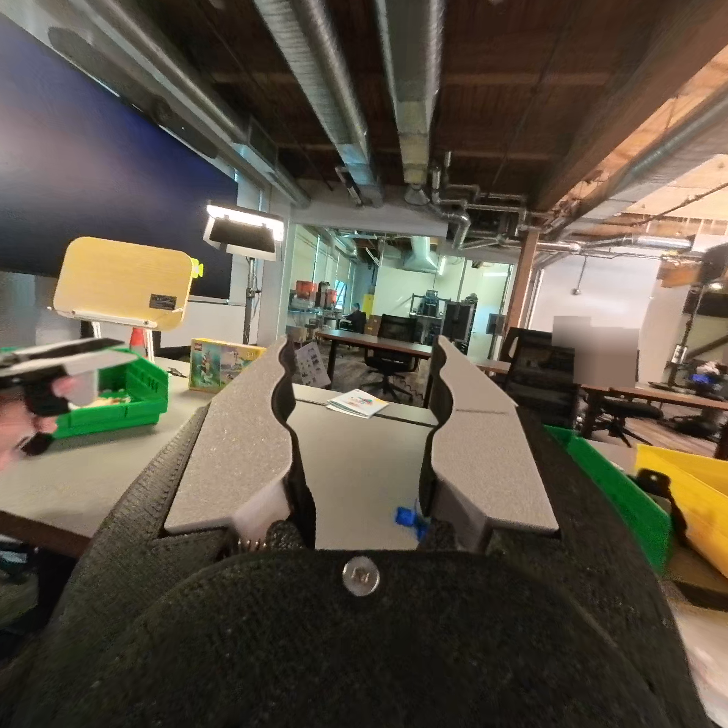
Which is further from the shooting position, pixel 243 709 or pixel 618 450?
pixel 618 450

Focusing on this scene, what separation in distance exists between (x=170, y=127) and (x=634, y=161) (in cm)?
400.2

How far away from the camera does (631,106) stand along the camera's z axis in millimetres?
2449

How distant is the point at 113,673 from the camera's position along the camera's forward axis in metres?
0.041

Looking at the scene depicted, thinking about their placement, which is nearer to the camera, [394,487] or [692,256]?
[394,487]

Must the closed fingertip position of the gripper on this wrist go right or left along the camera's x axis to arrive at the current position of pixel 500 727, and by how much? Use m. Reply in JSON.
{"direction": "right", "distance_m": 0.017}

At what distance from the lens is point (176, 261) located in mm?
871

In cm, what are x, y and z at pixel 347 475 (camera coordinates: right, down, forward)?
(-2.8, 19.2, 52.6)

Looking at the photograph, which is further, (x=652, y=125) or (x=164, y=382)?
(x=652, y=125)

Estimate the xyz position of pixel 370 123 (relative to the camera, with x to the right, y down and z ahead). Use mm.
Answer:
(79, -2863, 3635)

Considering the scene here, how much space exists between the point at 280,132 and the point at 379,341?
3.290m

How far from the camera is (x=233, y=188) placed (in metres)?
2.499

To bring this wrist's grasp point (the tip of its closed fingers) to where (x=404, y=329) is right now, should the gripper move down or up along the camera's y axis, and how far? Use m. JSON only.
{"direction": "up", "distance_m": 0.408}

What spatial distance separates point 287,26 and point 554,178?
351.4 cm

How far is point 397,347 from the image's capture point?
2.630 meters

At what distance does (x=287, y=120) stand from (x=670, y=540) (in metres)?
4.904

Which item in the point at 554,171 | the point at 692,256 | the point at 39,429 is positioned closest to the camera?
the point at 39,429

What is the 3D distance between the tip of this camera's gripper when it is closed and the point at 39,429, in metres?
0.419

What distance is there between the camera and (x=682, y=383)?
4073 mm

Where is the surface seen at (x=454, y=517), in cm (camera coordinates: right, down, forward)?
(2.0, 3.4, 6.8)

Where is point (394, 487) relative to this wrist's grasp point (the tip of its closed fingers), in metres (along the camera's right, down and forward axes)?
(0.051, 0.219, 0.354)

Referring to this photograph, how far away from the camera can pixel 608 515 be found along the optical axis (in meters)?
0.063

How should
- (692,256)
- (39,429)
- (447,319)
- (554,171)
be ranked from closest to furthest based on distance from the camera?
(39,429), (447,319), (554,171), (692,256)

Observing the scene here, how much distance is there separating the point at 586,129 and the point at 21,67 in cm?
439.4

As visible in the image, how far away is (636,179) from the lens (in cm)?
298.1

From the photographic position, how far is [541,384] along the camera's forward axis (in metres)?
2.148

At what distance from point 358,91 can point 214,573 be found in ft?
13.902
